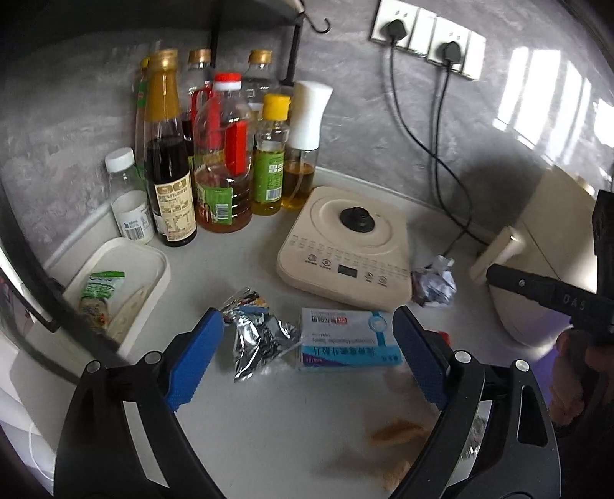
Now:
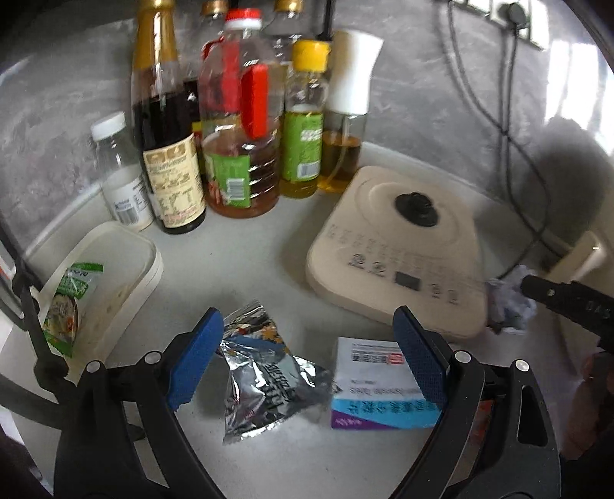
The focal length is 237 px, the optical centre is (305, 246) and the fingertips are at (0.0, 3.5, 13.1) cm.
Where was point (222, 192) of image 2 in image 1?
[211, 213]
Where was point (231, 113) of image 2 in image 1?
[214, 149]
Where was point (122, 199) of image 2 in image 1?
[131, 219]
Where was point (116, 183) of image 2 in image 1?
[125, 206]
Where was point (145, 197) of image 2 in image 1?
[150, 217]
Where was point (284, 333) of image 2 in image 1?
[268, 303]
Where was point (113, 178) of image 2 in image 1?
[122, 202]
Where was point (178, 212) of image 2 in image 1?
[179, 229]
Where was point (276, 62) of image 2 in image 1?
[250, 112]
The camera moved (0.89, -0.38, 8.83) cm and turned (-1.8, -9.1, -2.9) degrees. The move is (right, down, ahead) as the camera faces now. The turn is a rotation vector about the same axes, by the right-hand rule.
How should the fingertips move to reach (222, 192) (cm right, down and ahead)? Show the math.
Match in image 1: (211, 213)
Lens distortion: too large to triangulate
Depth by eye ≈ 22.6 cm
Right of the camera ≈ -8.5 cm
Down from the camera ≈ -5.5 cm
Offset = (right, down, depth) - fingertips = (-8.5, -5.5, 22.6) - (0.0, 3.5, 13.1) = (-8.5, -9.0, 9.5) cm
Would the fingertips close on that exact spot? no
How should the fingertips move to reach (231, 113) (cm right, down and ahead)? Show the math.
Match in image 1: (214, 149)
Lens distortion: too large to triangulate
Depth by eye ≈ 18.1 cm
Right of the camera ≈ -6.7 cm
Down from the camera ≈ -12.0 cm
Offset = (right, down, depth) - fingertips = (-6.7, -12.0, 18.1) - (0.0, 3.5, 13.1) = (-6.7, -15.5, 5.0) cm
Would the fingertips close on that exact spot? no
